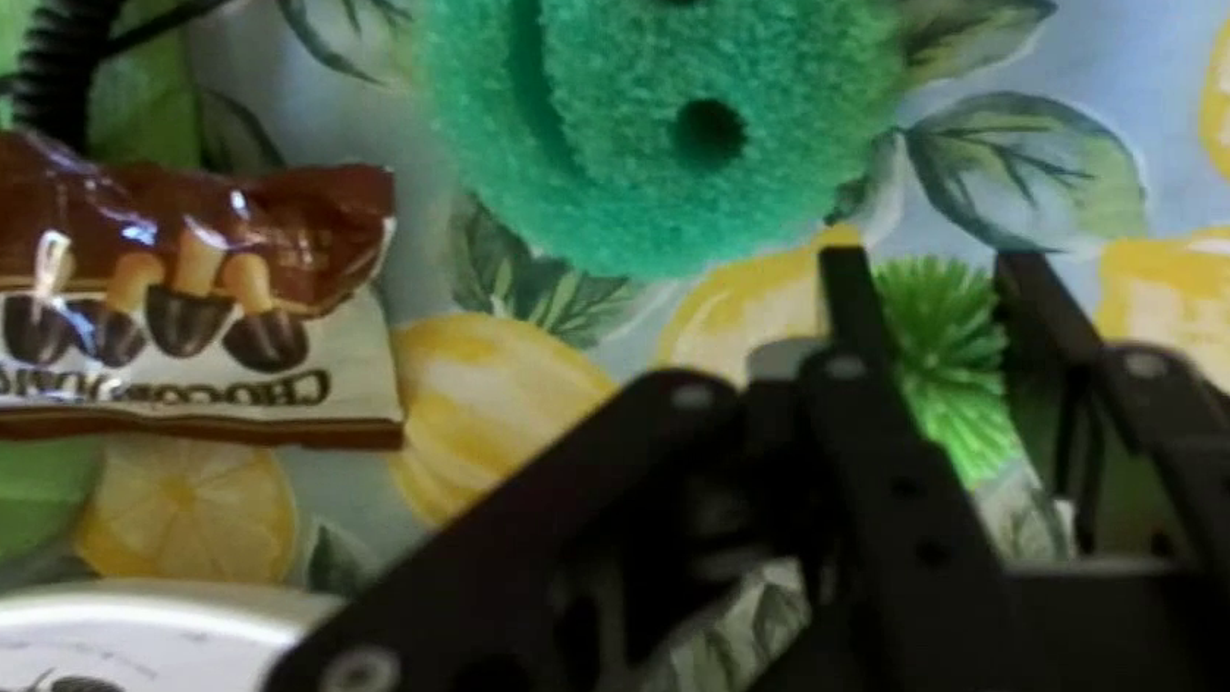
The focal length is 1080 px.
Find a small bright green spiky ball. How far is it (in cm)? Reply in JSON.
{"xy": [938, 295], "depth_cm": 16.5}
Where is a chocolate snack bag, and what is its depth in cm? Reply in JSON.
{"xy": [163, 307], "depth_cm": 25.9}
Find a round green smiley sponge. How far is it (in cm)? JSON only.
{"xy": [658, 31], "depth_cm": 21.2}
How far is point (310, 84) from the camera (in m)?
0.27
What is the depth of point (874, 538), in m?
0.09
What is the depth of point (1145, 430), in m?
0.11
